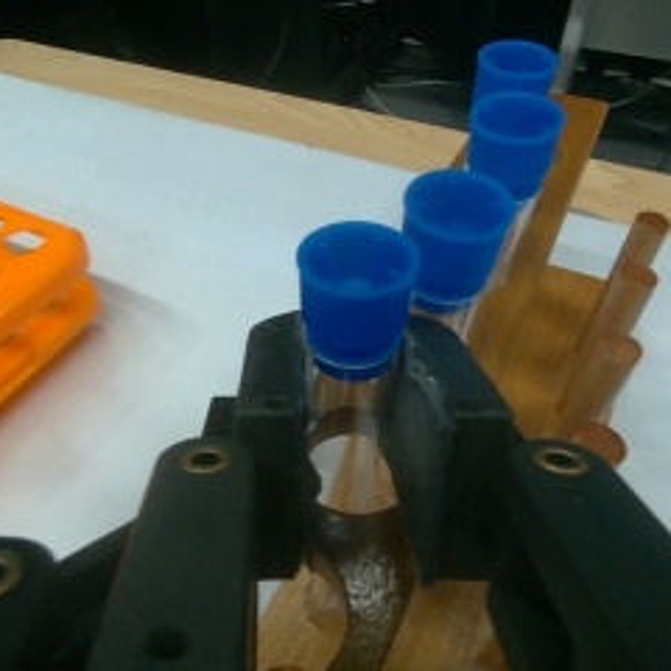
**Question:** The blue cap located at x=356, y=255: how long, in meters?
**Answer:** About 0.02 m

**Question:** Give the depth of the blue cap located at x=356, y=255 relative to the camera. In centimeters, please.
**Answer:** About 8 cm

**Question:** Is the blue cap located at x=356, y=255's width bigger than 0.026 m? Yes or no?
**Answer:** No

